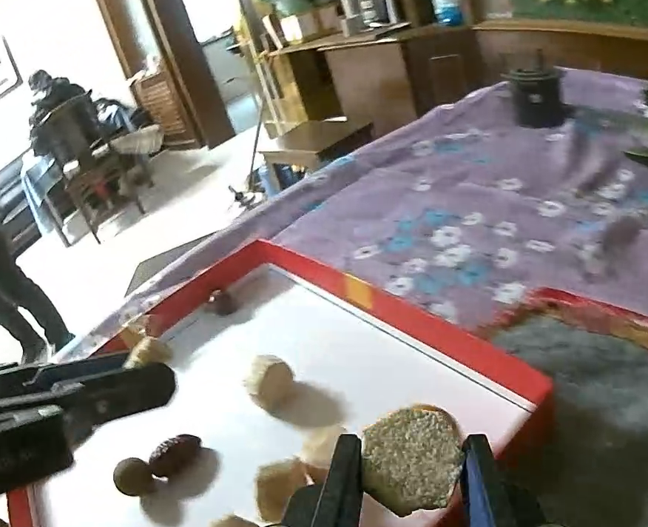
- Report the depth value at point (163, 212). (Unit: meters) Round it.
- Approximately 2.88 meters.
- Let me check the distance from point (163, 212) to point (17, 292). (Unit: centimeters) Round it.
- That's roughly 122 centimeters.
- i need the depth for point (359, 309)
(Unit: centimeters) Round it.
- Around 28 centimeters.
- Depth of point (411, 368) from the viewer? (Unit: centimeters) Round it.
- It's about 23 centimeters away.
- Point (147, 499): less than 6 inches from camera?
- nope
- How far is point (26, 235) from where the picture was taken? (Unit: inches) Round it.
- I'd estimate 139 inches.
